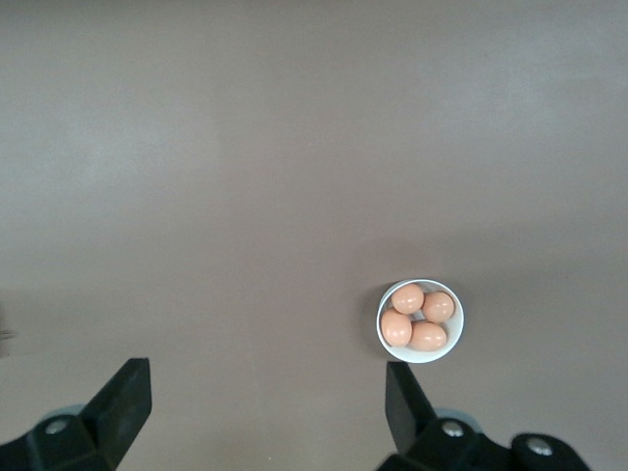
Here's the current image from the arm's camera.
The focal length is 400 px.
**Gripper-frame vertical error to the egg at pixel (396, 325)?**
12.2 centimeters down.

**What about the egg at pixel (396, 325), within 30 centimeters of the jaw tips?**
Nope.

